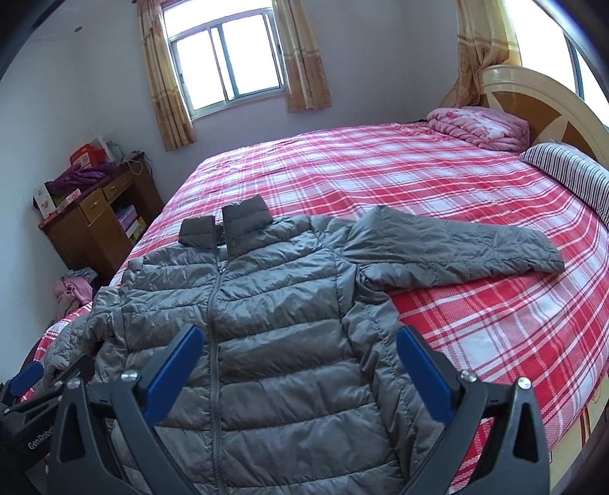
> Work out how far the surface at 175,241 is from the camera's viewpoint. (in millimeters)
549 millimeters
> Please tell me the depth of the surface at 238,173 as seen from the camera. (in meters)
0.915 meters
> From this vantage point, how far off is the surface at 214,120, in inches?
74.1 inches
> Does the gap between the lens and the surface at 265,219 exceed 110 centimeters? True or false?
False
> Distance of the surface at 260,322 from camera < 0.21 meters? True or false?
False
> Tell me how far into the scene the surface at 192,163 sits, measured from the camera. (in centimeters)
210.8 centimeters
